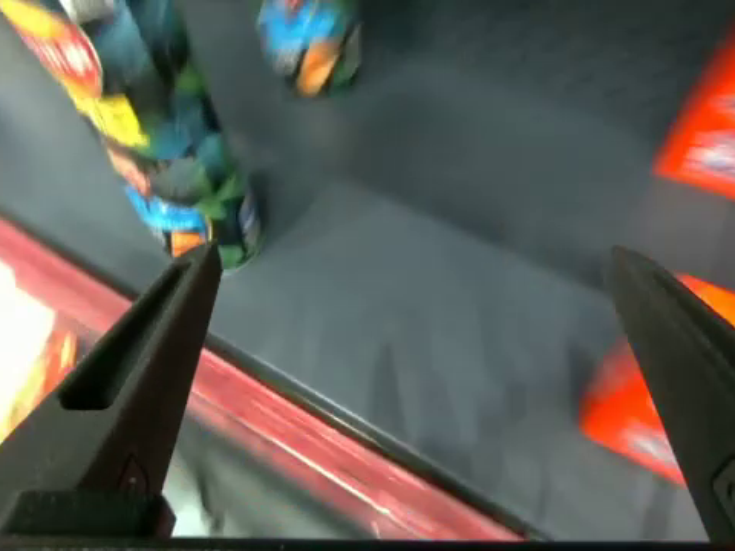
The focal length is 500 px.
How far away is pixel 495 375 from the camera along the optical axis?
279 millimetres

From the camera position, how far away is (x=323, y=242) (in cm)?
33.3

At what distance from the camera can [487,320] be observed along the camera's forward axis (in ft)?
0.97

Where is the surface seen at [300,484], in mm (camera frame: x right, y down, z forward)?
(-35, 112, 269)

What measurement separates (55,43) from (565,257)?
284 mm

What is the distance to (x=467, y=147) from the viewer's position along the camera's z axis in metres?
0.37

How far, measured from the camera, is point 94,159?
1.244 ft

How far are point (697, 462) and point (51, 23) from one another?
0.754 feet

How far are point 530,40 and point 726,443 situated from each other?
0.41m

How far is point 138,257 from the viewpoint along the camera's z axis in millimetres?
333

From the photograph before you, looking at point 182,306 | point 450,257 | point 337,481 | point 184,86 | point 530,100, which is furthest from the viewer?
point 530,100

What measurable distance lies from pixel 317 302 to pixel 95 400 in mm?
228

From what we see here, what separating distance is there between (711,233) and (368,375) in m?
0.24

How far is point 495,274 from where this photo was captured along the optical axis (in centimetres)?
31.2

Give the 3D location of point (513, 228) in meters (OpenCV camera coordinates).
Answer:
(0.097, -0.031, 0.329)

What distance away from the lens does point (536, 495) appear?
9.68 inches

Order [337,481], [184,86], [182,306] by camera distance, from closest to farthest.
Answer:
[182,306]
[184,86]
[337,481]

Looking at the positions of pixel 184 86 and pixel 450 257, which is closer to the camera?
pixel 184 86

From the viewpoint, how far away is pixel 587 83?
38.7cm

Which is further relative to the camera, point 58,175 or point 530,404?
point 58,175

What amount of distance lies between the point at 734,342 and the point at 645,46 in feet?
1.25

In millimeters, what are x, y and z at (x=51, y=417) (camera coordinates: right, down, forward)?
(-46, 21, 74)

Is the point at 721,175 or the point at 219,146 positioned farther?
the point at 721,175
